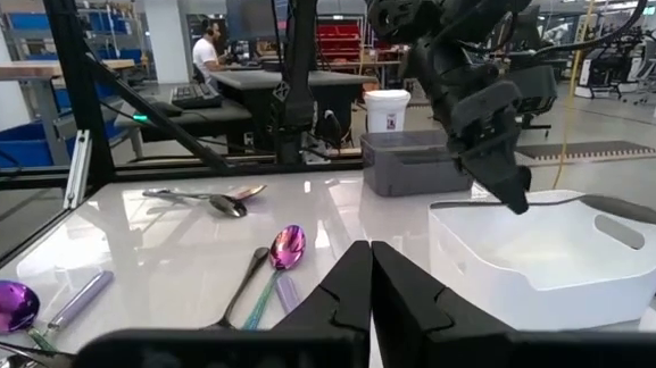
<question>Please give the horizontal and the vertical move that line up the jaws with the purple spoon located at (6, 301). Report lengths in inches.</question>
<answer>12 inches to the left, 6 inches down</answer>
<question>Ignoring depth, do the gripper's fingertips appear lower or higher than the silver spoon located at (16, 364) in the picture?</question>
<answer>higher</answer>
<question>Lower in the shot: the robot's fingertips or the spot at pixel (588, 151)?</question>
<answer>the robot's fingertips</answer>
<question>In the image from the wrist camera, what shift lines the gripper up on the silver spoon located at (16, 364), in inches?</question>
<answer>11 inches to the left, 7 inches down</answer>
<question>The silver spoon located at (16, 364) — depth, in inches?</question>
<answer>12 inches</answer>
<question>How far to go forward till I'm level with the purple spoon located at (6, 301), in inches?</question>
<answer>7 inches</answer>
